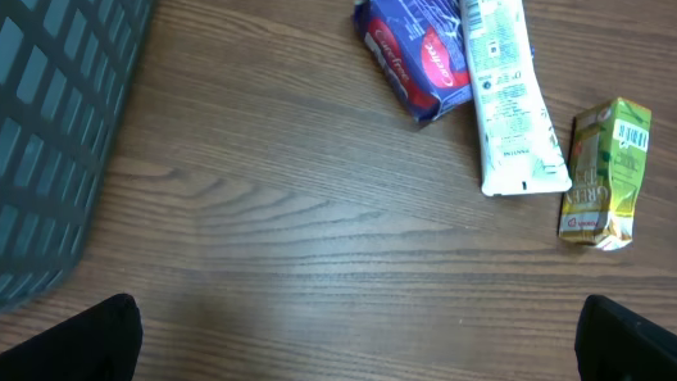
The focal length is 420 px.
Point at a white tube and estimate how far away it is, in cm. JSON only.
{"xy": [522, 158], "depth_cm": 35.9}
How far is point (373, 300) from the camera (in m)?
0.36
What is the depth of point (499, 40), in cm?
34.3
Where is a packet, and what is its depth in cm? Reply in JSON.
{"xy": [610, 139], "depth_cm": 37.3}
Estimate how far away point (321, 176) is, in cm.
37.5
